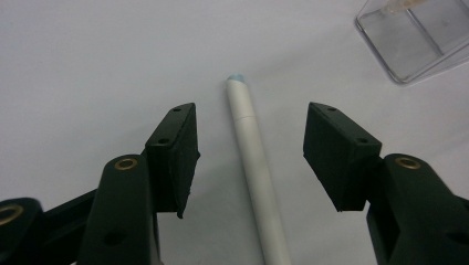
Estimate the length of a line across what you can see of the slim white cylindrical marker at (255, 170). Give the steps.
Real size ≈ 1.3 cm
Edges: (245, 173), (268, 168)
Size in the image = √((268 - 245)² + (173 - 168)²) = 24 px
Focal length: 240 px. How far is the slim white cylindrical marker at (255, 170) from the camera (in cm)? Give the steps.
Distance = focal length · real size / size in the image = 240 · 1.3 / 24 = 13.0 cm
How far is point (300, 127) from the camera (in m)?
0.15
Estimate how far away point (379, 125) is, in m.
0.15
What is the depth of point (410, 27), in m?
0.17
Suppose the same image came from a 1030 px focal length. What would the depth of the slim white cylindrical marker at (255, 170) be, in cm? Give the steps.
Distance = focal length · real size / size in the image = 1030 · 1.3 / 24 = 55.8 cm
